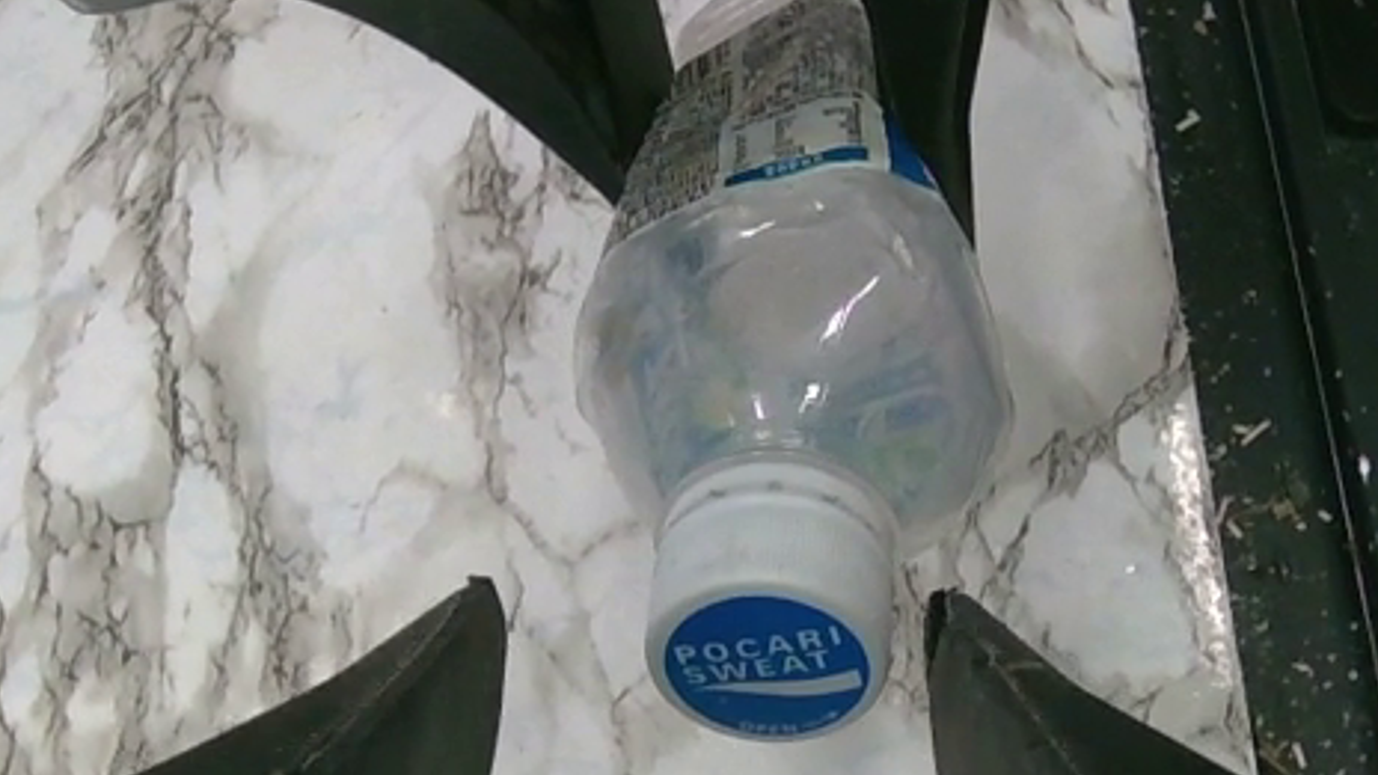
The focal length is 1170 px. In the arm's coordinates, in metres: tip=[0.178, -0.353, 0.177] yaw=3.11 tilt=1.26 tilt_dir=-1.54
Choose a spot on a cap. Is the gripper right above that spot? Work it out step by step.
Cap: pixel (773, 577)
Where the gripper would land: (715, 626)
Gap right in the image: about 0.011 m
Gap up in the image: about 0.001 m
Image right, in the arm's axes = (cos(yaw), sin(yaw)) = (cos(3.11), sin(3.11)) = (-1.000, 0.032)
Image up, in the arm's axes = (-sin(yaw), cos(yaw)) = (-0.032, -1.000)
Move = gap right * image right + gap up * image up = 0.011 * (-1.000, 0.032) + 0.001 * (-0.032, -1.000) = (-0.011, -0.001) m
New position = tip + move = (0.178, -0.353) + (-0.011, -0.001) = (0.167, -0.354) m
Distance to move = sqrt((-0.011)^2 + (-0.001)^2) = 0.011 m
Lined up (within 0.02 m)? 0.011 < 0.02, so yes
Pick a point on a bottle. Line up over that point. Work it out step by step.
Bottle: pixel (794, 390)
Where the gripper would land: (715, 626)
Gap right in the image: about 0.012 m
Gap up in the image: about 0.029 m
Image right, in the arm's axes = (cos(yaw), sin(yaw)) = (cos(3.11), sin(3.11)) = (-1.000, 0.032)
Image up, in the arm's axes = (-sin(yaw), cos(yaw)) = (-0.032, -1.000)
Move = gap right * image right + gap up * image up = 0.012 * (-1.000, 0.032) + 0.029 * (-0.032, -1.000) = (-0.013, -0.029) m
New position = tip + move = (0.178, -0.353) + (-0.013, -0.029) = (0.165, -0.382) m
Distance to move = sqrt((-0.013)^2 + (-0.029)^2) = 0.032 m
Lined up before the move (within 0.02 m)? 0.032 >= 0.02, so no
